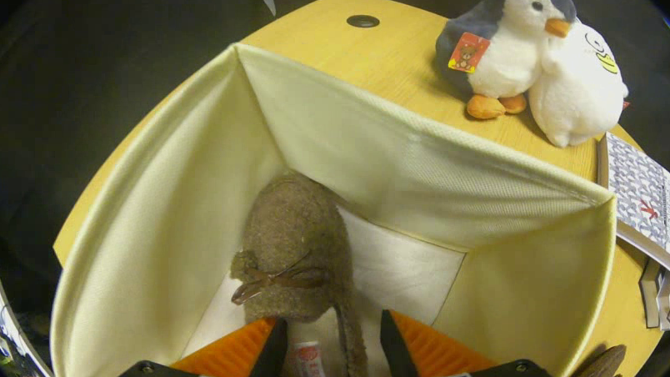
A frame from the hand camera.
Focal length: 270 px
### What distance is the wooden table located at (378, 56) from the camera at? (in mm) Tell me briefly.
About 346 mm from the camera.

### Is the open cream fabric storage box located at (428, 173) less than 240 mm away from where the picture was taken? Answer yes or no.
Yes.

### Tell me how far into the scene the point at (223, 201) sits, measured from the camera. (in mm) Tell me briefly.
180 mm or so.

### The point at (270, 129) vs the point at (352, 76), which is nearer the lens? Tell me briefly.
It's the point at (270, 129).

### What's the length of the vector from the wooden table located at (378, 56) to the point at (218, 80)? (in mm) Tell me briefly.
approx 295 mm

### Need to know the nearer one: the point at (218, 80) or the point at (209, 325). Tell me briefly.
The point at (218, 80), by the look of it.

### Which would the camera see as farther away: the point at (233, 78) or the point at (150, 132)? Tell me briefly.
I think the point at (233, 78).

